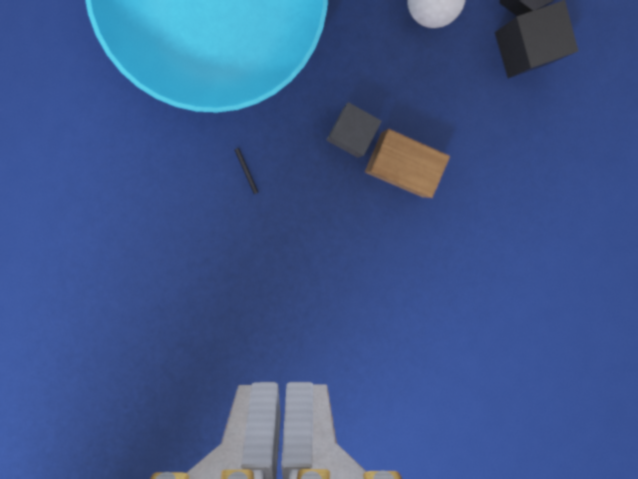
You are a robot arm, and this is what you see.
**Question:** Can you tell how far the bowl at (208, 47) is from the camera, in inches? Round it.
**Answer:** 15 in

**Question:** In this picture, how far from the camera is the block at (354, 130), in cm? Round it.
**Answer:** 37 cm

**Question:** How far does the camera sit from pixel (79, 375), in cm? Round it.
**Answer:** 41 cm

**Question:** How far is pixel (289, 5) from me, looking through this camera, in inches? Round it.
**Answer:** 15 in

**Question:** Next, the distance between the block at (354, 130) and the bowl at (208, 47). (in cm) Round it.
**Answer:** 13 cm

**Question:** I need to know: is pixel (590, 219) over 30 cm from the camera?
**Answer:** Yes

